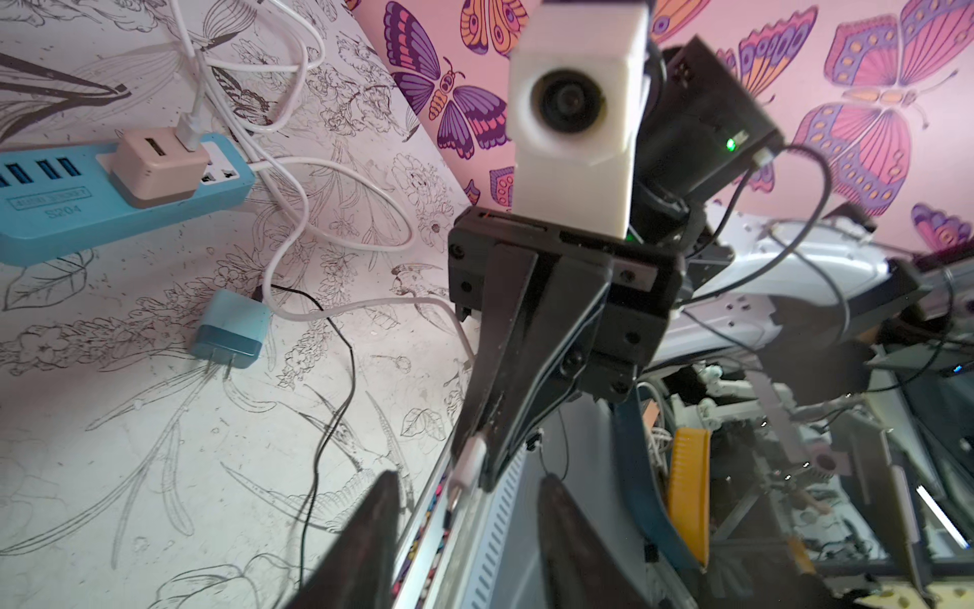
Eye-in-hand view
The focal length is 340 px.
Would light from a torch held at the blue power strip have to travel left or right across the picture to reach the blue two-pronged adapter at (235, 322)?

Right

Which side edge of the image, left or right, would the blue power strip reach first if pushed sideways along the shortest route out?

Left

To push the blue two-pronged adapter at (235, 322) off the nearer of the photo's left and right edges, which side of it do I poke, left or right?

Right

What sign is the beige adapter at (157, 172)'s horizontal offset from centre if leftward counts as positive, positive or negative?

Positive

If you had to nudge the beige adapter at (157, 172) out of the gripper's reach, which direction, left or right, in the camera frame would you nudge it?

Left

